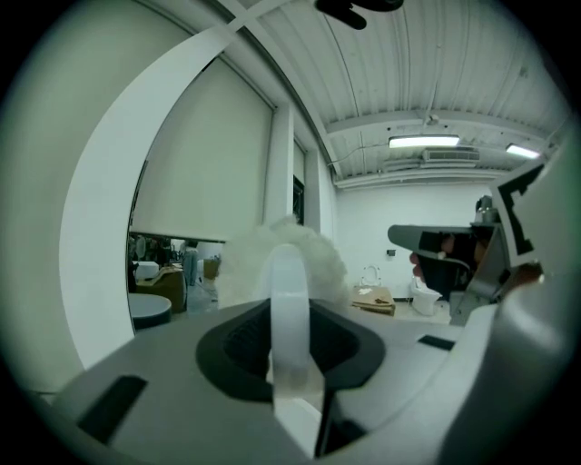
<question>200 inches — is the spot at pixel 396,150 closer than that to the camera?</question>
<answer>yes</answer>
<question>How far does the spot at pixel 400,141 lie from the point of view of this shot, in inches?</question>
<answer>about 55.3 inches</answer>
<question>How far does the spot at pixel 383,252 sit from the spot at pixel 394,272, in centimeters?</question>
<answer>about 48.3 centimeters</answer>
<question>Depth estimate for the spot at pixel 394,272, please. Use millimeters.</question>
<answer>about 2313 millimeters</answer>
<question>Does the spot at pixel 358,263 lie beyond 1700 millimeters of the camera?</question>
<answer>yes</answer>
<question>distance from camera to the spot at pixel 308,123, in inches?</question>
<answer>about 61.0 inches</answer>
